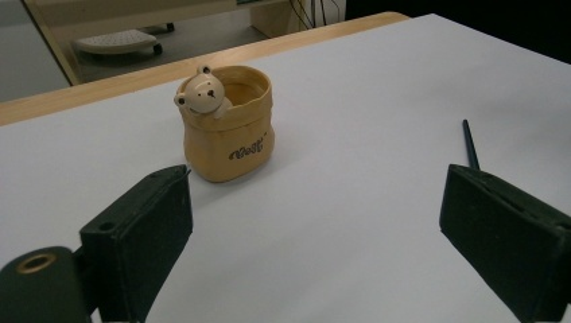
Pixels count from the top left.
Estimate the distance between the camera and the spot at pixel (531, 47). Measure in cm.
=> Close to 94.1 cm.
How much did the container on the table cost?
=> The photo can't tell me what it cost.
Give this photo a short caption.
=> Bear pot on a white table
Please tell me the depth of the point near (469, 143) as seen from the camera. Measure in cm.
=> Maybe 30.8 cm.
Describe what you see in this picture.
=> Two dark gripper fingers reach over a white tabletop that holds a tan pot with a small bear figure peeking over its rim and a thin dark stick off to the right.
